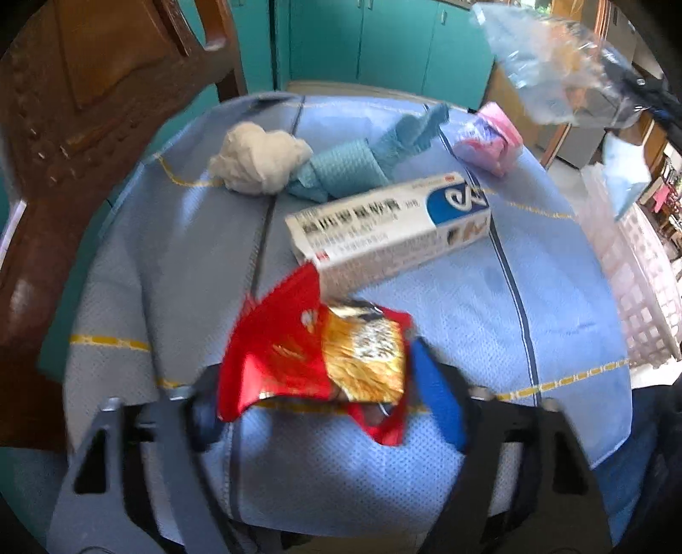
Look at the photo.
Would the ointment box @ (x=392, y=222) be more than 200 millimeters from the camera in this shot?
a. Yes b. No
b
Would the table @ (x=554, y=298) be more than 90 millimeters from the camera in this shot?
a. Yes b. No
a
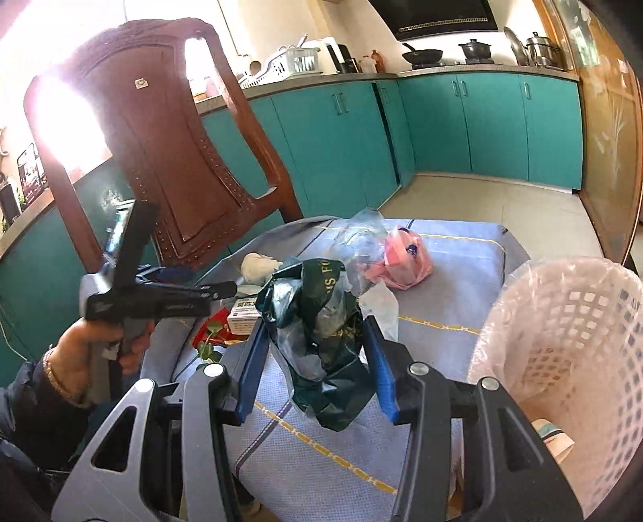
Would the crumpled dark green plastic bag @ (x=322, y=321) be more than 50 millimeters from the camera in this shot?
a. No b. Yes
b
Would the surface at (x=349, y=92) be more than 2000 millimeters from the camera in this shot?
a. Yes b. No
b
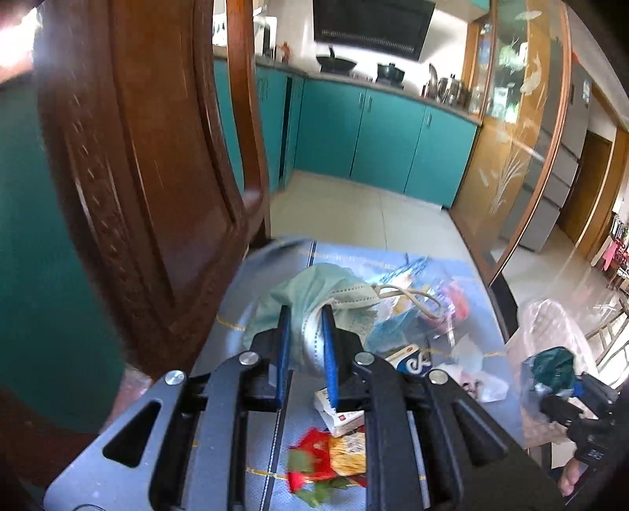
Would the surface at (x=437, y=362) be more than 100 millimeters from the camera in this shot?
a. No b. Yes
b
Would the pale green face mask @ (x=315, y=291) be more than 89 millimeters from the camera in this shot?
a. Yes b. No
a
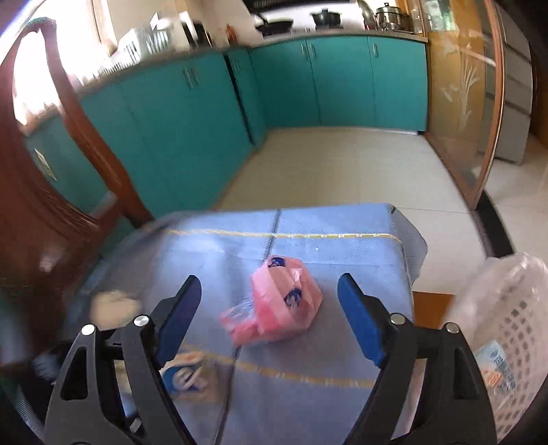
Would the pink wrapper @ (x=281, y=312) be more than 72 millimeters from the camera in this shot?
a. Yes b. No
a
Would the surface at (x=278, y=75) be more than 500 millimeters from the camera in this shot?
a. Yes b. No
a
